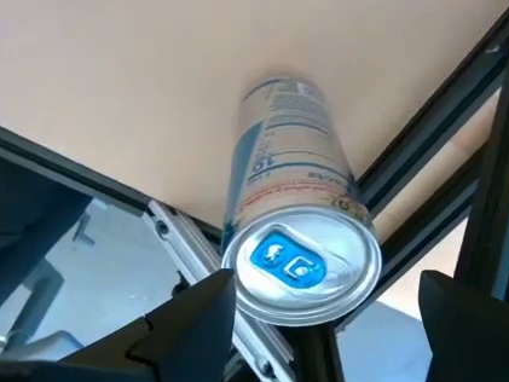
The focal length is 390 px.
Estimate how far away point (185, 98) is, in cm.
20.6
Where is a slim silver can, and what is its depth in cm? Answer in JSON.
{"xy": [288, 169], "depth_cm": 13.3}
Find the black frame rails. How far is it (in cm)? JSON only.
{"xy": [433, 121], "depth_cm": 22.4}
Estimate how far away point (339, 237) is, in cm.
12.5
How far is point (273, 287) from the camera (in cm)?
13.3
